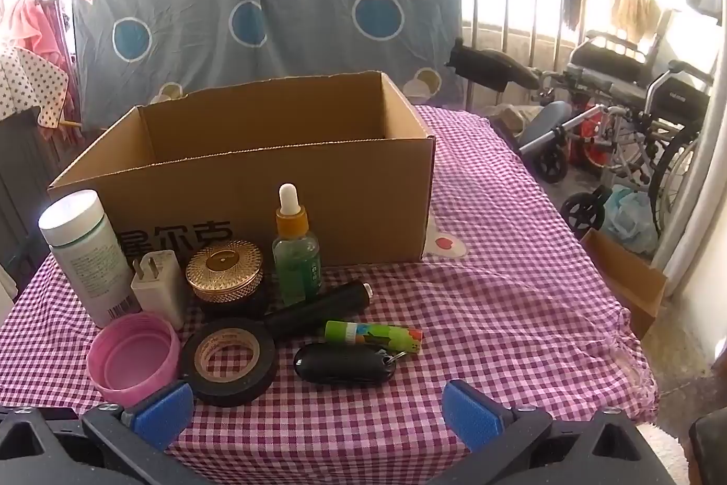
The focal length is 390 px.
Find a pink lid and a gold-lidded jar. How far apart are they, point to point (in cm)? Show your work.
Pink lid: pixel (134, 357), depth ≈ 26.4 cm
Gold-lidded jar: pixel (224, 272), depth ≈ 26.4 cm
Gap across the image ≈ 9.4 cm
Depth gap = 26.4 − 26.4 = 0.0 cm
Straight-line distance = √(gap across the image² + depth gap²) = √(9.4² + 0.0²) = 9.4 cm
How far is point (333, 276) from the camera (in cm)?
31.6
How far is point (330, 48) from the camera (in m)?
1.390
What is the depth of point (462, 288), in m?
0.295
